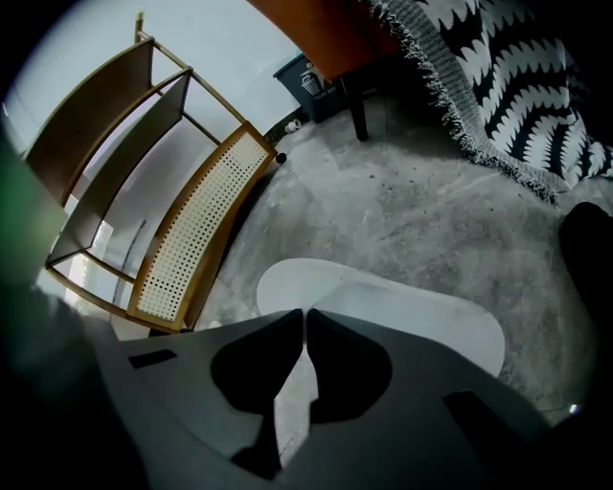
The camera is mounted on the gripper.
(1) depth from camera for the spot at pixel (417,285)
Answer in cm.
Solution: 11.2 cm
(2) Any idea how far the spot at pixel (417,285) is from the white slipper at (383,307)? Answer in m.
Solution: 0.037 m
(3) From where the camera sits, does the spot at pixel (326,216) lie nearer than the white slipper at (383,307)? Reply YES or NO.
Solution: NO
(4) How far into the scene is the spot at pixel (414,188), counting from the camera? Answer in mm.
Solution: 159 mm
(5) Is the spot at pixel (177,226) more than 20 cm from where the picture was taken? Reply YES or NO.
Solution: YES
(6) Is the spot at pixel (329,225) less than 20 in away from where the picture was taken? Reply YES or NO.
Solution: YES
